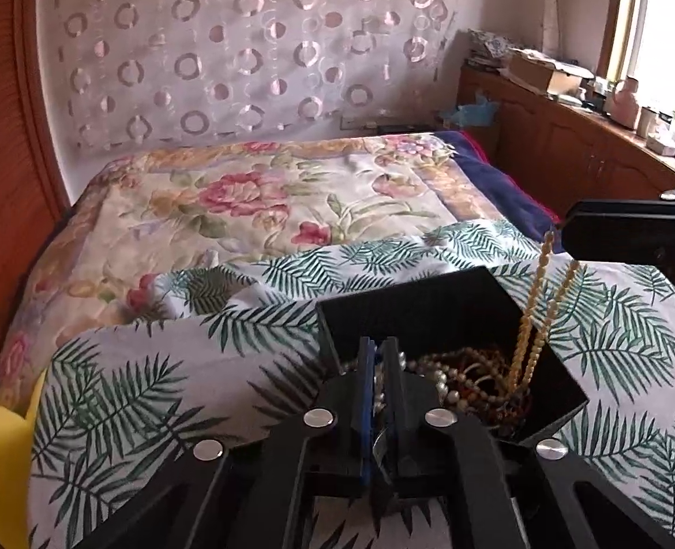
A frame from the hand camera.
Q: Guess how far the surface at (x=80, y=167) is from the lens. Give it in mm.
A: 1618mm.
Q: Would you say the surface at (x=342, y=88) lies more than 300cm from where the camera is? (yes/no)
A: No.
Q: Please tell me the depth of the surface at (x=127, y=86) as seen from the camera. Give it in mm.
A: 1451mm.
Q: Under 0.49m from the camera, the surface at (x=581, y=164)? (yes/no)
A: No.
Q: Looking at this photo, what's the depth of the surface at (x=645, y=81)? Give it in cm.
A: 111.0cm.
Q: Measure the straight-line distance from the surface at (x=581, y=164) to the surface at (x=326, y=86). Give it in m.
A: 1.375m.
